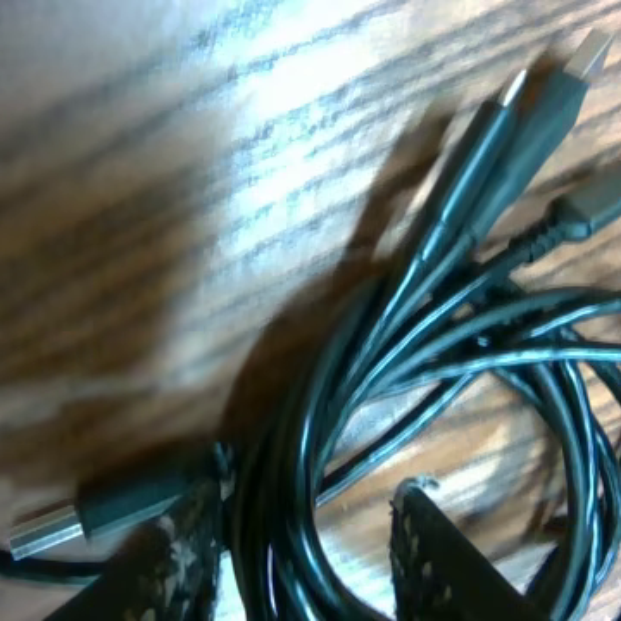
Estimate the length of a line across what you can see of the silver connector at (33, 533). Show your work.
Actual size ≈ 1.5 cm
Opposite edges: (9, 543), (78, 516)
Size in pixels = √((78 − 9)² + (543 − 516)²) = 74 px
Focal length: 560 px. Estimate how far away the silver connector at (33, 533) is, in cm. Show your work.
Distance = focal length × actual size ÷ size in pixels = 560 × 1.5 ÷ 74 = 11.4 cm
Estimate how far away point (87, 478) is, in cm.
11.6
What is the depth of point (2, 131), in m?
0.096
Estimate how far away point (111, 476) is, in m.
0.118
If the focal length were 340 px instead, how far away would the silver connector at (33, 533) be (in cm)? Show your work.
Distance = focal length × actual size ÷ size in pixels = 340 × 1.5 ÷ 74 = 6.9 cm
